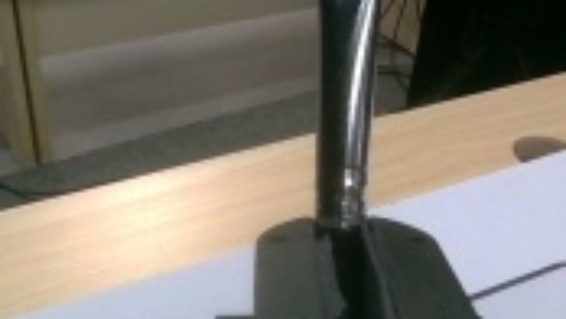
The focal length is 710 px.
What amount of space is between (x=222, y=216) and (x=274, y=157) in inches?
2.68

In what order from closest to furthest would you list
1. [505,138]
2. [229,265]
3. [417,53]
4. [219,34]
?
[229,265] → [505,138] → [417,53] → [219,34]

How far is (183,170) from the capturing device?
0.409 metres

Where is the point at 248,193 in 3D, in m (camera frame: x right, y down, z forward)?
(-0.019, 0.020, 0.395)

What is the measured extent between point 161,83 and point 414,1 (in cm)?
76.4

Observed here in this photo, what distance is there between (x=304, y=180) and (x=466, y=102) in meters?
0.165

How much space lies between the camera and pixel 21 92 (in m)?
1.422

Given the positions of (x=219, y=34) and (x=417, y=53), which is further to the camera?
(x=219, y=34)

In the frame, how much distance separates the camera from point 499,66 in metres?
1.549

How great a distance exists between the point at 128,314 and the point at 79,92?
5.160 feet

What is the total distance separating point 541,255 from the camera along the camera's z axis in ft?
1.111

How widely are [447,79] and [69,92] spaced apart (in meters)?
0.907

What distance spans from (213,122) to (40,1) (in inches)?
20.82

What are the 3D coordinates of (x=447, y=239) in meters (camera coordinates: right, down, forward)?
(0.080, 0.039, 0.343)

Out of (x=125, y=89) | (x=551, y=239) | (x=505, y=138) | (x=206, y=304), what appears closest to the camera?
(x=206, y=304)

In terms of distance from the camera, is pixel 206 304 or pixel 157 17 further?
pixel 157 17

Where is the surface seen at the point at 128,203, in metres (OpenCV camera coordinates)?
(-0.083, 0.024, 0.378)

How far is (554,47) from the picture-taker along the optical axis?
1481mm

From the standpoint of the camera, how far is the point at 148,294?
0.956ft

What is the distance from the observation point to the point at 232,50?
6.755 feet

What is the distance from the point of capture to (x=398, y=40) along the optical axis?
2138mm

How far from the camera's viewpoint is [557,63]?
1485 mm

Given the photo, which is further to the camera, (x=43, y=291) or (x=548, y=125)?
(x=548, y=125)
